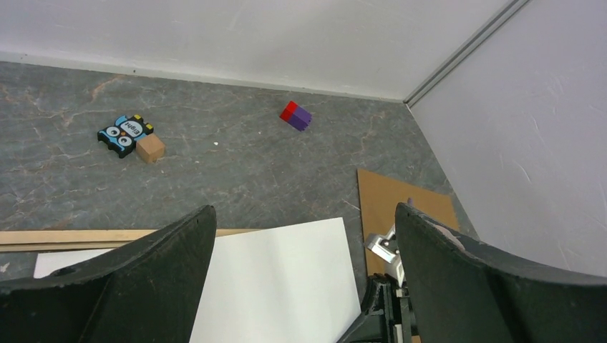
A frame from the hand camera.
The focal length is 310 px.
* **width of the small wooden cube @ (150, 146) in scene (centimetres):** 3.9
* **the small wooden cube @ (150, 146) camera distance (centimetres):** 47.4
